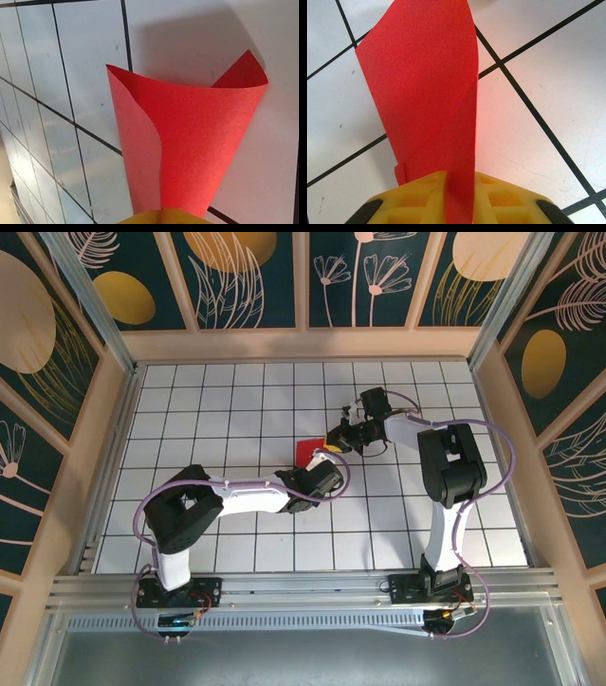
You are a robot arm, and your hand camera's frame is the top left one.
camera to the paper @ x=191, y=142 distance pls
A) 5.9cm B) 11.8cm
B
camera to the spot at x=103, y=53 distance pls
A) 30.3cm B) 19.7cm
B
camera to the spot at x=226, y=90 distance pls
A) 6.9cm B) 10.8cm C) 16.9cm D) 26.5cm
B
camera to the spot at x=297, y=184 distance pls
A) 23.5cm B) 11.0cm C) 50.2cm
B
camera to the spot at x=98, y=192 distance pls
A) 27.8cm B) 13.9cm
A
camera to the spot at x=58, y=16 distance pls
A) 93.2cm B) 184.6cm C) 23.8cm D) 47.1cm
C
